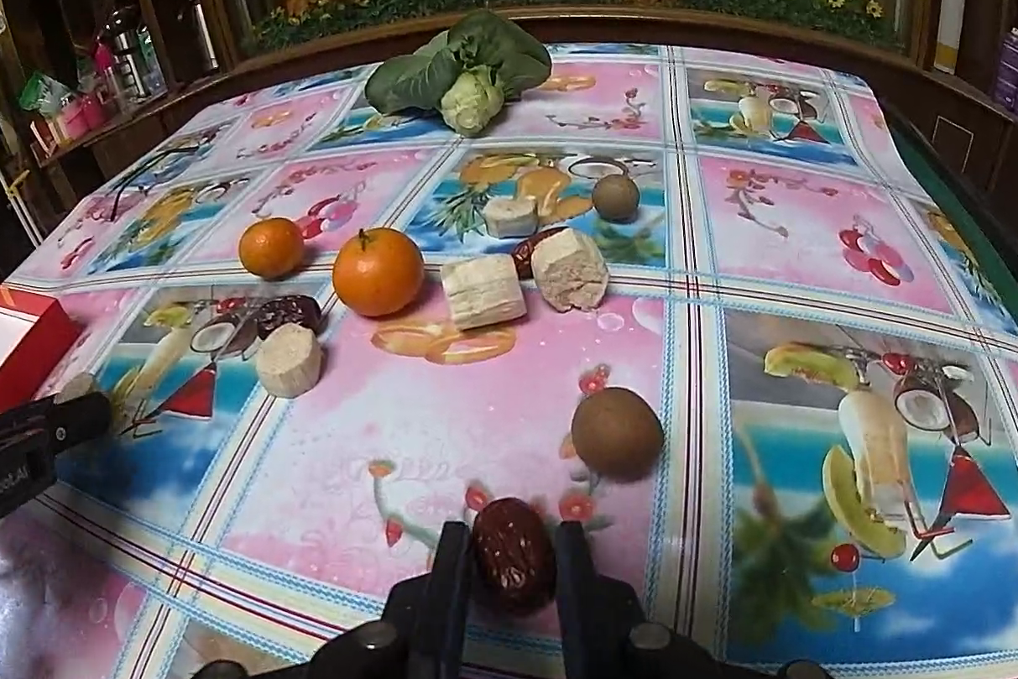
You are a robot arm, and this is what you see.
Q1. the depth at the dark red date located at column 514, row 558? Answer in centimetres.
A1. 11.2 cm.

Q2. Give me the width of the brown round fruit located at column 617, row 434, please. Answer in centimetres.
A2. 2.5 cm.

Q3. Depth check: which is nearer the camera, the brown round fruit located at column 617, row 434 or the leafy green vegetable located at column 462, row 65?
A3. The brown round fruit.

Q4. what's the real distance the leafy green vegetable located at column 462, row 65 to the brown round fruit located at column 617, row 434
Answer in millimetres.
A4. 301 mm.

